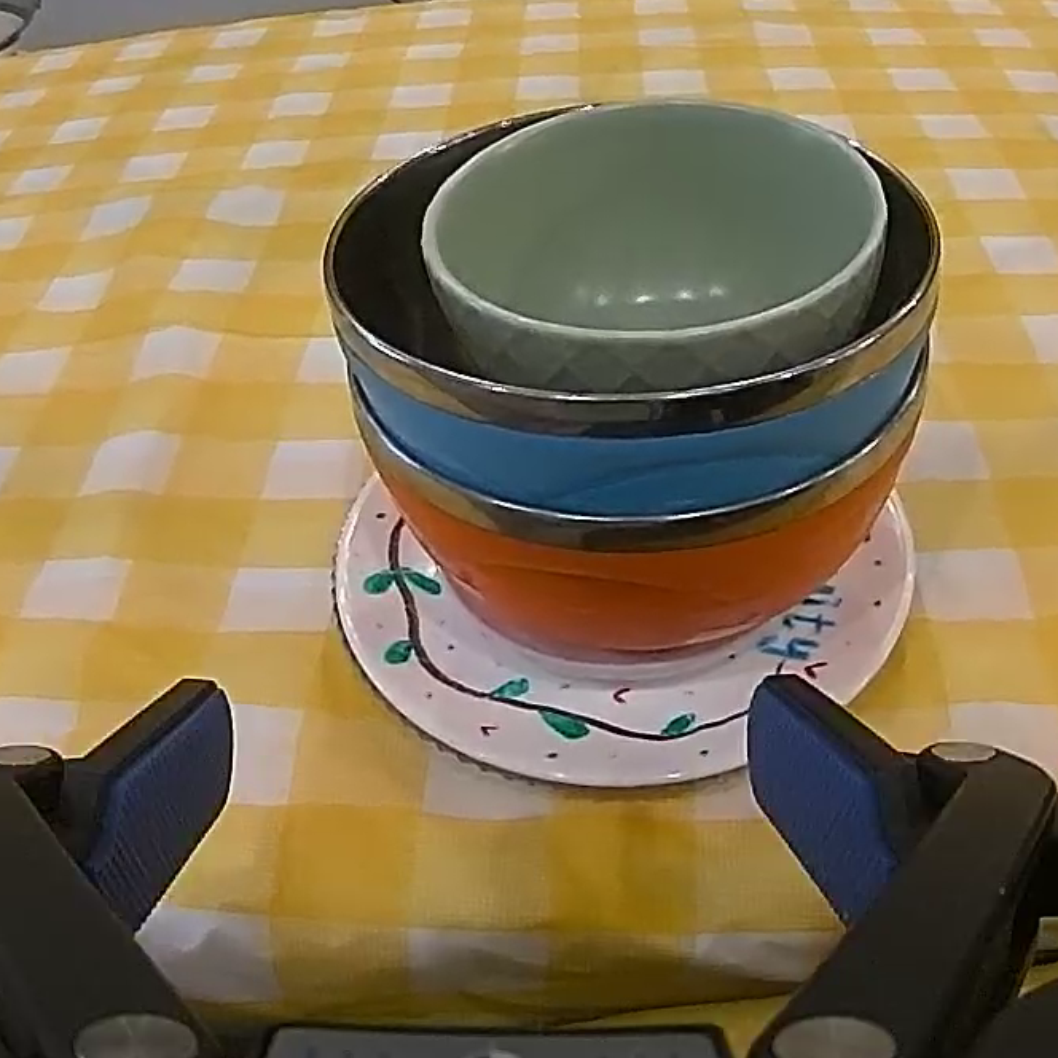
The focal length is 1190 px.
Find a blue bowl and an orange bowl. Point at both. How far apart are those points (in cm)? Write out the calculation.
Blue bowl: at (548, 470), depth: about 20.6 cm
Orange bowl: at (663, 601), depth: about 22.2 cm
Offset in the image plane: about 3.4 cm
Depth offset = 22.2 - 20.6 = 1.6 cm
Distance = sqrt(offset in the image plane^2 + depth offset^2) = sqrt(3.4^2 + 1.6^2) = 3.8 cm
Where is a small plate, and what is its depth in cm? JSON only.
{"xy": [513, 708], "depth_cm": 26.1}
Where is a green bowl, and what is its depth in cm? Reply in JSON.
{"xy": [620, 247], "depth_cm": 26.9}
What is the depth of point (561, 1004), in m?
0.227
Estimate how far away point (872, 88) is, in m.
0.533
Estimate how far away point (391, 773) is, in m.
0.267
